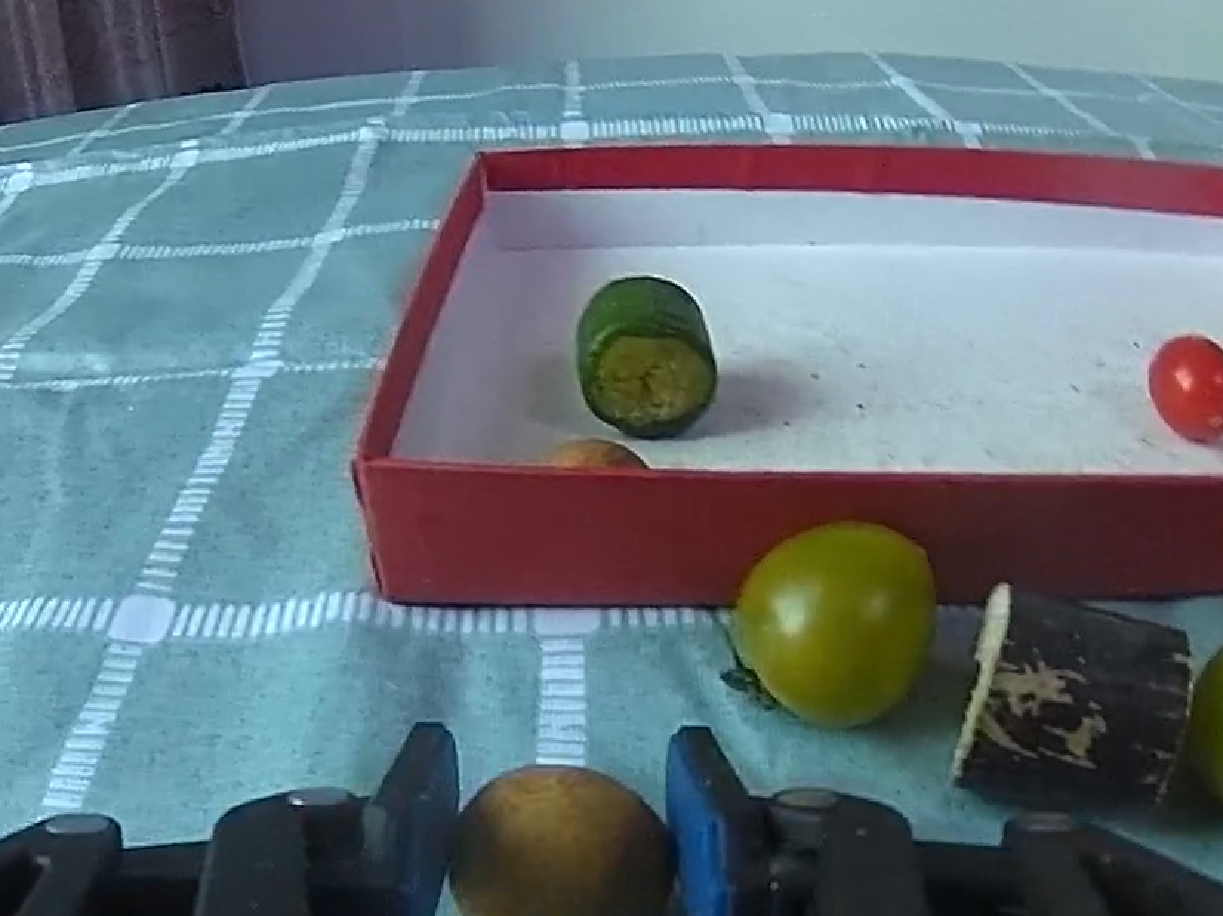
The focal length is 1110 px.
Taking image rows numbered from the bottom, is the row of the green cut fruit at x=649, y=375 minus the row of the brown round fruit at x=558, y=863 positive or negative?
Positive
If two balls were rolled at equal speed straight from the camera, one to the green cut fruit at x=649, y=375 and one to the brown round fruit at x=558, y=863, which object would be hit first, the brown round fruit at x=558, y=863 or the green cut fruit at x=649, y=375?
The brown round fruit
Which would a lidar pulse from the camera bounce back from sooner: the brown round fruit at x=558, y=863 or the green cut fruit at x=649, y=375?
The brown round fruit
